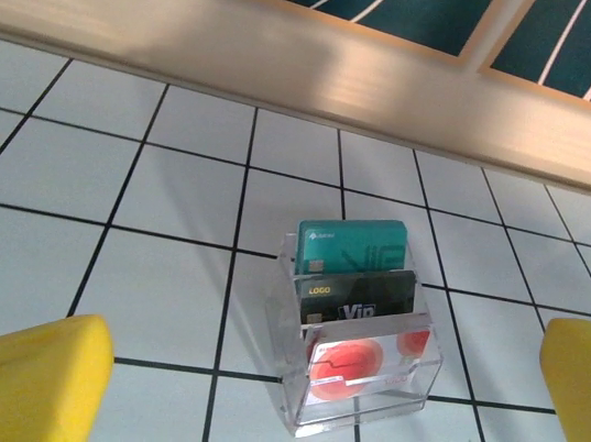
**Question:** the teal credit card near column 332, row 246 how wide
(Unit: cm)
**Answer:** Best guess: 3.8 cm.

